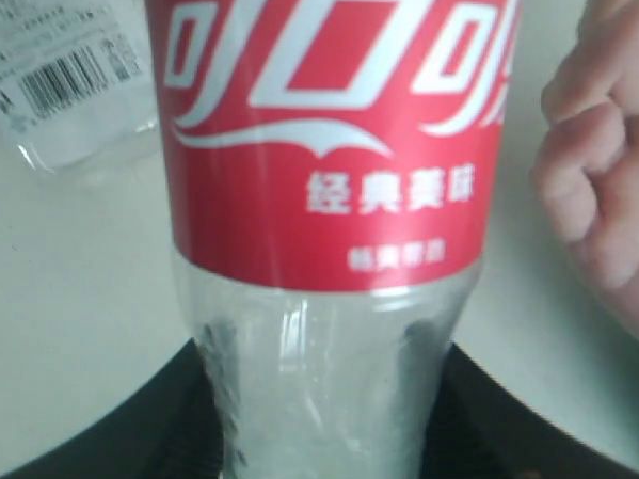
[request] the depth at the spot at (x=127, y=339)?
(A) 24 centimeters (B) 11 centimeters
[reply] A
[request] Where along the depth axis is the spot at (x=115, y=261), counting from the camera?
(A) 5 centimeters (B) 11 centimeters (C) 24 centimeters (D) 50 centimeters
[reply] C
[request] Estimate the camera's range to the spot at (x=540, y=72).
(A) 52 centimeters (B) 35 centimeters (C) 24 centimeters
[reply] C
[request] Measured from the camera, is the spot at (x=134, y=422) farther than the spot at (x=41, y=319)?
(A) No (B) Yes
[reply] A
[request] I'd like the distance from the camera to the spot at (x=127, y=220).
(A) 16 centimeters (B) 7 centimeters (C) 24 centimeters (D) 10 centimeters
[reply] C
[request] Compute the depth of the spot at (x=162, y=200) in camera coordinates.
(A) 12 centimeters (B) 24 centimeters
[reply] B
